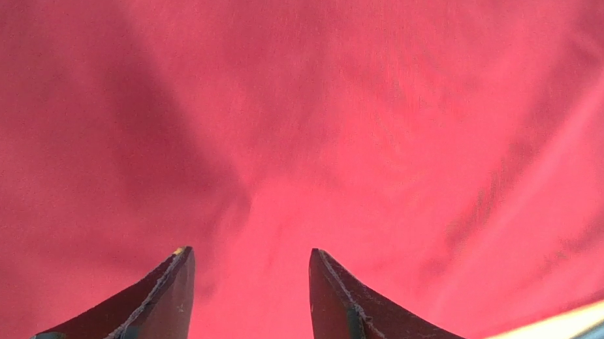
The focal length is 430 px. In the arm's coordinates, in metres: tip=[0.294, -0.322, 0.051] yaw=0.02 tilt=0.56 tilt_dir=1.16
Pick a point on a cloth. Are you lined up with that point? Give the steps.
Cloth: at (396, 115)
Where the gripper would land: (228, 216)
Offset right in the image ≈ 0.076 m
Offset up in the image ≈ 0.041 m
Image right, in the arm's axes = (cos(yaw), sin(yaw)) = (cos(0.02), sin(0.02)) = (1.000, 0.020)
Image up, in the arm's axes = (-sin(yaw), cos(yaw)) = (-0.020, 1.000)
Move = offset right × image right + offset up × image up = 0.076 × (1.000, 0.020) + 0.041 × (-0.020, 1.000) = (0.075, 0.043) m
New position = tip + move = (0.294, -0.322) + (0.075, 0.043) = (0.369, -0.279) m
Length of the move = √(0.075² + 0.043²) = 0.086 m
Lined up (within 0.02 m)? 0.086 ≥ 0.02, so no
